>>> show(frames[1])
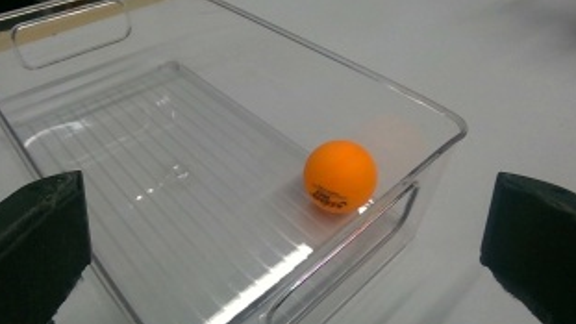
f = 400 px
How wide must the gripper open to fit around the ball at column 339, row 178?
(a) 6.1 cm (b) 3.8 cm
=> b
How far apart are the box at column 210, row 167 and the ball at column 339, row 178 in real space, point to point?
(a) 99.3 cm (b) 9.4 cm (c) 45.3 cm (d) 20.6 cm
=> b
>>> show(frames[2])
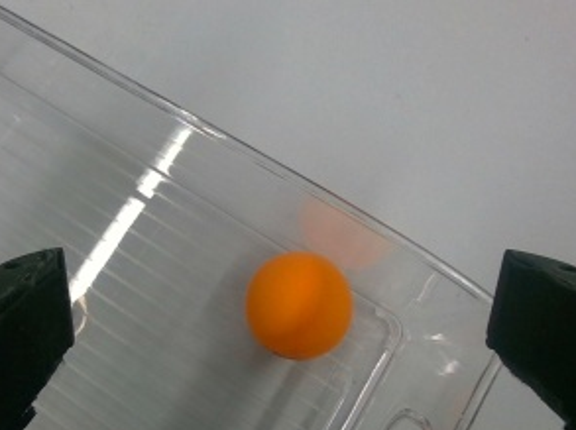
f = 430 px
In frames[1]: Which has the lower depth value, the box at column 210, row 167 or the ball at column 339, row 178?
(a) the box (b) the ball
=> b
